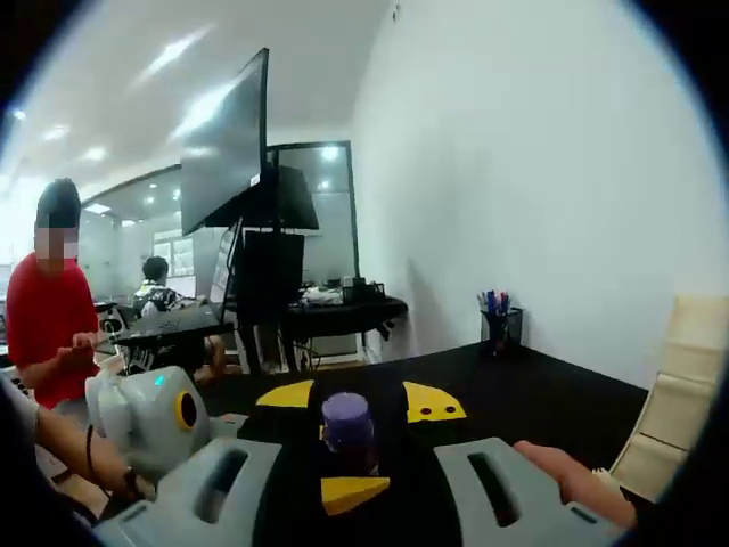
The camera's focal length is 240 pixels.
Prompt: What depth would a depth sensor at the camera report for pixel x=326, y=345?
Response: 2.26 meters

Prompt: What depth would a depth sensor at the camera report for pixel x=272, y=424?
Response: 0.07 meters

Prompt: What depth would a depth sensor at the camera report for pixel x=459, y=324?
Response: 0.72 meters

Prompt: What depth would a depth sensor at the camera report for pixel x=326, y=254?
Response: 2.29 meters

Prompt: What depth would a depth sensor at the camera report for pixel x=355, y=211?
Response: 2.26 meters

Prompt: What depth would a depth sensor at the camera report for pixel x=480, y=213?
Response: 0.58 meters

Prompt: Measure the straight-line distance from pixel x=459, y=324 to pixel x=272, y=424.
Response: 0.75 meters

